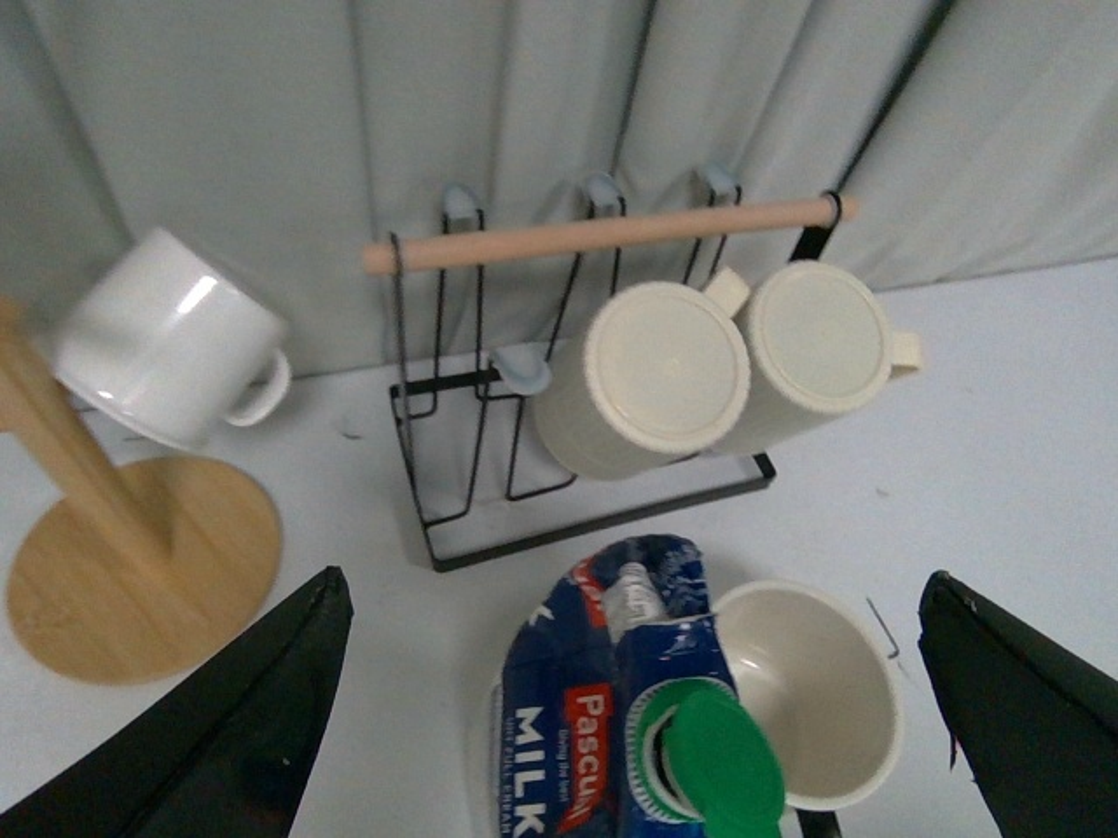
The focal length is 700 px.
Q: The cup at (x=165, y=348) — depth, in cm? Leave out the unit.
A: 26.5
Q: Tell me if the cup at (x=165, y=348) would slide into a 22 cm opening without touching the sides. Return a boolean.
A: True
